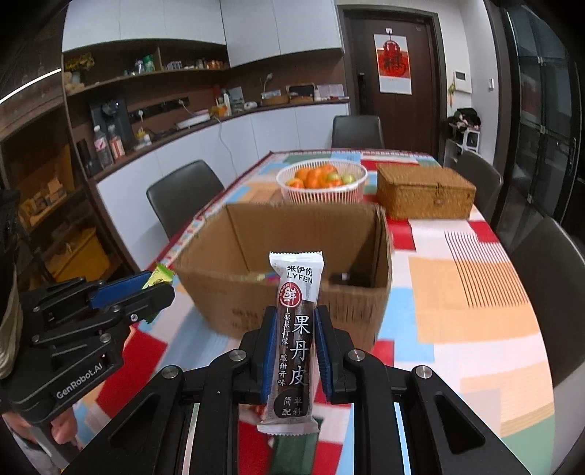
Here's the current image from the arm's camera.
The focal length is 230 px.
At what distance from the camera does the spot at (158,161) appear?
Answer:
In this image, the depth of the spot at (158,161) is roughly 97.8 cm.
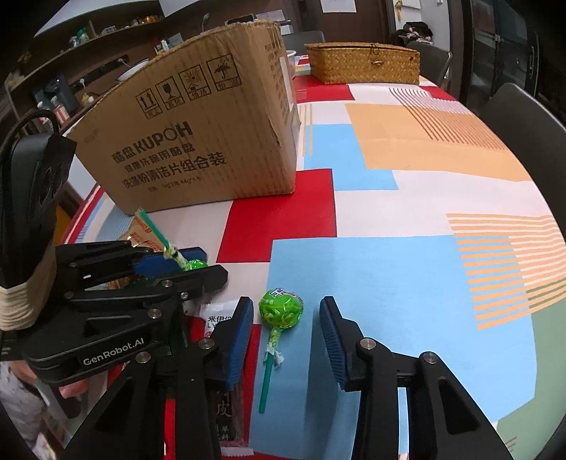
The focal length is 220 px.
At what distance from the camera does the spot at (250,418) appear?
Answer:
In this image, the depth of the spot at (250,418) is roughly 10.2 cm.
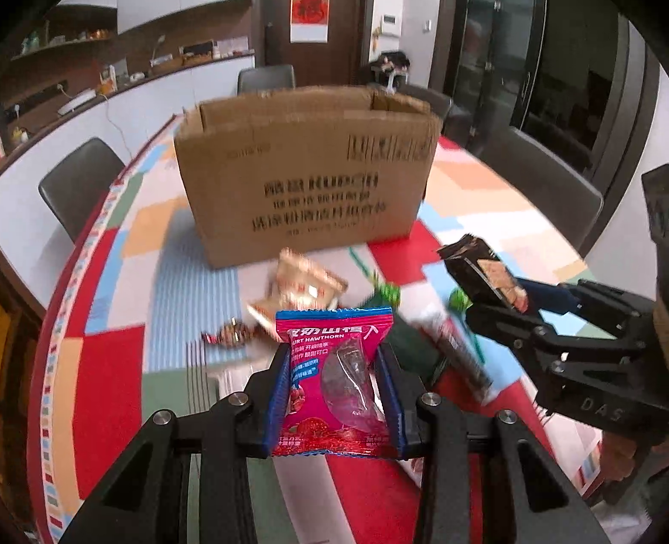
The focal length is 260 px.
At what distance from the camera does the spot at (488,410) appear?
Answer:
In this image, the depth of the spot at (488,410) is roughly 17.4 cm.
